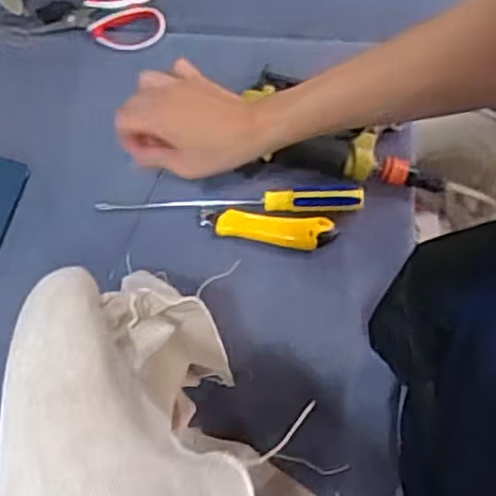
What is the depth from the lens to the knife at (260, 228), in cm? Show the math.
Edges: (202, 223), (337, 233)
Real size across the line of sight ~ 15.6 cm
Size in pixels = sqrt((337 - 202)**2 + (233 - 223)**2) = 135 px
Focal length ~ 680 px
Distance = focal length * real size / size in pixels = 680 * 15.6 / 135 = 78.6 cm
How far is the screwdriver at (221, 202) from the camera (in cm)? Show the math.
Edges: (97, 211), (365, 197)
Real size across the line of sight ~ 31.4 cm
Size in pixels = sqrt((365 - 97)**2 + (211 - 197)**2) = 268 px
Distance = focal length * real size / size in pixels = 680 * 31.4 / 268 = 79.7 cm
